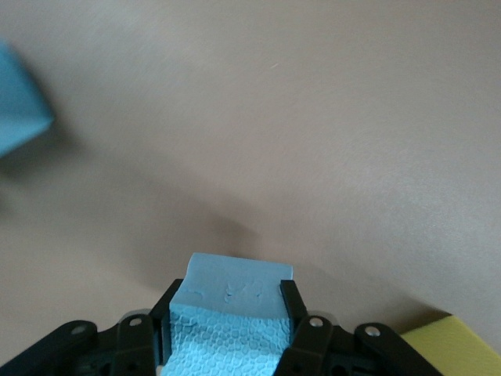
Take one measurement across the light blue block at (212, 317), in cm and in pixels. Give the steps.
Real span ≈ 5.0 cm
Edges: (170, 313), (289, 327)
Apparent span = √((289 - 170)² + (327 - 313)²) = 120 px
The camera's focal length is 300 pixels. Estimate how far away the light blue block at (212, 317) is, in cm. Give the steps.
Depth = focal length · real span / apparent span = 300 · 5.0 / 120 = 12.5 cm
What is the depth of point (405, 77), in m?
0.200
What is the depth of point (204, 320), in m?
0.125
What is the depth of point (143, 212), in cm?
22.1
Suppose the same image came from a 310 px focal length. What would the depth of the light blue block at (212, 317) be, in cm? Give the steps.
Depth = focal length · real span / apparent span = 310 · 5.0 / 120 = 12.9 cm
